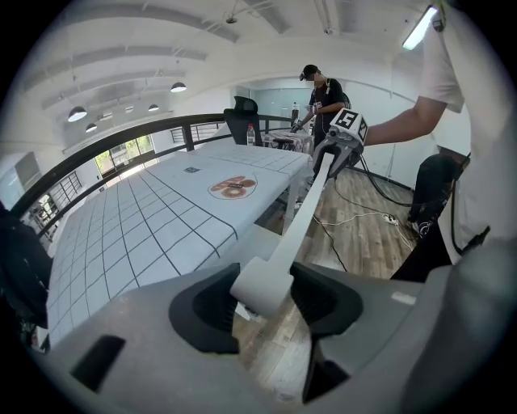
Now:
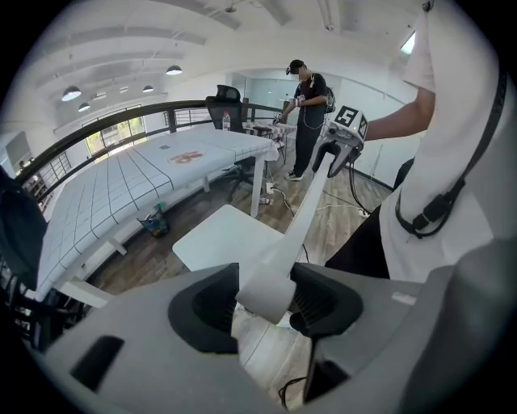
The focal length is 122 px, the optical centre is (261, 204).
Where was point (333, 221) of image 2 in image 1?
[363, 231]
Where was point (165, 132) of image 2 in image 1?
[179, 150]
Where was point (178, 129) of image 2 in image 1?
[195, 147]
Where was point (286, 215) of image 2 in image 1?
[317, 231]
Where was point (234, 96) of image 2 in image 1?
[252, 108]
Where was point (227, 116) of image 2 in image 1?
[251, 129]
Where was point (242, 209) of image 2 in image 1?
[270, 228]
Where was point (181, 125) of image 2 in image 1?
[198, 142]
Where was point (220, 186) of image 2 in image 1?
hidden
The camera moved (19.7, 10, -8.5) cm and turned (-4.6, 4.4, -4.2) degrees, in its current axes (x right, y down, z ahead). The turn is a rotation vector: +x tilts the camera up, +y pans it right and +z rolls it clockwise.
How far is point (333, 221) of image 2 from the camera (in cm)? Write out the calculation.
In image 1: (363, 231)
Lens distortion: too large to triangulate
Depth ≈ 134.8 cm
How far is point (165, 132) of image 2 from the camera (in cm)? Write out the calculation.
In image 1: (179, 150)
Lens distortion: too large to triangulate
Depth ≈ 84.6 cm
